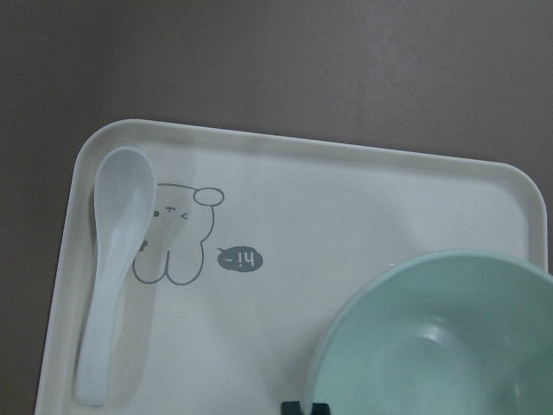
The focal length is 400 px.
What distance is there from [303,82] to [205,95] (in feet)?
0.224

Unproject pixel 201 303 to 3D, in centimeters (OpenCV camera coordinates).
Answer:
(-4.6, 5.7, 24.8)

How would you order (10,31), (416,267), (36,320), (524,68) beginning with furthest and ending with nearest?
(524,68) > (10,31) > (36,320) > (416,267)

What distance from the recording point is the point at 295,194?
26.5cm

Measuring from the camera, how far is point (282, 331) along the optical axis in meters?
0.251

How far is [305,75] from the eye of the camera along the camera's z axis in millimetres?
280

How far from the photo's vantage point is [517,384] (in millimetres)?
206

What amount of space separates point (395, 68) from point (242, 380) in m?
0.236

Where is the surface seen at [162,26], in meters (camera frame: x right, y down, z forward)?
(-0.077, -0.124, 0.271)

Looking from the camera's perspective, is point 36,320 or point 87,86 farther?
point 87,86

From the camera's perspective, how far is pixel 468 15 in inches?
11.98

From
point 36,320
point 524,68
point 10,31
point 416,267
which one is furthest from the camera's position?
point 524,68

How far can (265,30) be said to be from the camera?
0.281 m

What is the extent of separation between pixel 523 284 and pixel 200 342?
0.582ft

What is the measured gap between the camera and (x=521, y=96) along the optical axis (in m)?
0.300

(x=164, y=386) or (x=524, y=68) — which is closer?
(x=164, y=386)

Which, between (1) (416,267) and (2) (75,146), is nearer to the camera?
(1) (416,267)

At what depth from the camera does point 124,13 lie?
0.269 meters

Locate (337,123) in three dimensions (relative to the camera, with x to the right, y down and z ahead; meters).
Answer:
(0.042, -0.060, 0.278)

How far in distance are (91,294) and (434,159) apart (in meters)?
0.235

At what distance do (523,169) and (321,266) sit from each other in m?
0.167

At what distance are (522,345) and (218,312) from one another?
166 mm

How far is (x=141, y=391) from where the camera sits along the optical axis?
236 millimetres
